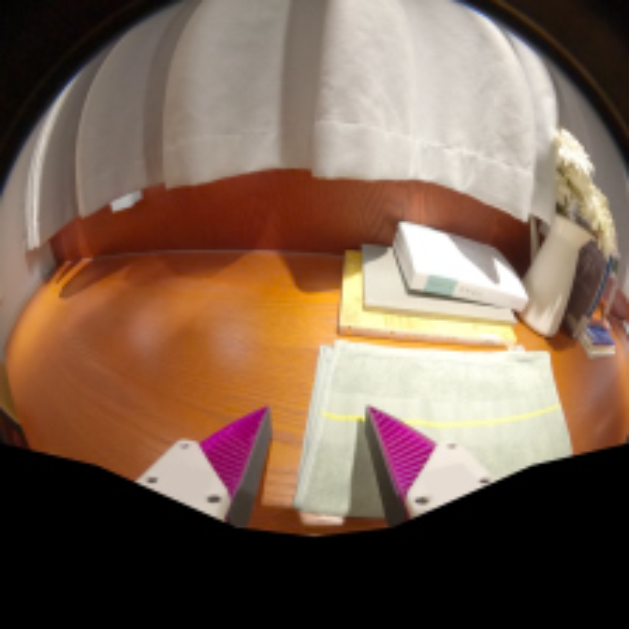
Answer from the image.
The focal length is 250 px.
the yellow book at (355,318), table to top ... 2 cm
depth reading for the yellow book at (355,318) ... 30 cm
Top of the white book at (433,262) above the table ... 8 cm
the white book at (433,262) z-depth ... 31 cm
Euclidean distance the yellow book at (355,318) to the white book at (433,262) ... 14 cm
